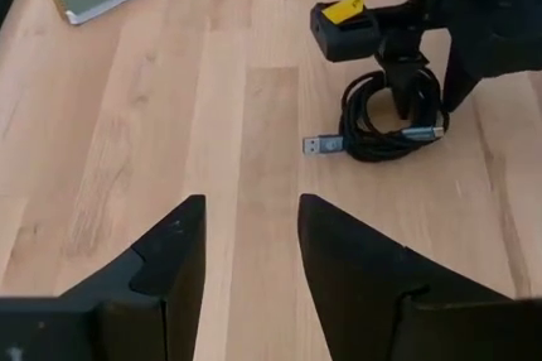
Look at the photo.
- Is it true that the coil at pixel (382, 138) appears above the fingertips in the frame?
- Yes.
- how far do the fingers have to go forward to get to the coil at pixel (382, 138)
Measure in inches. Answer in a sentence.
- The gripper's remaining advance to be level with the coil at pixel (382, 138) is 7.9in.
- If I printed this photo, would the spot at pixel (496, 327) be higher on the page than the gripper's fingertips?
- No.
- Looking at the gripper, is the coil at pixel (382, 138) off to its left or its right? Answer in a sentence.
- From the hand's current position, the coil at pixel (382, 138) is to the right.
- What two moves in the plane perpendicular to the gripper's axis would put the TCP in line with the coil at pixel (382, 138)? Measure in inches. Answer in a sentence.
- The alignment correction needed for the coil at pixel (382, 138) in the end effector's frame is 4.6in right and 1.7in down.
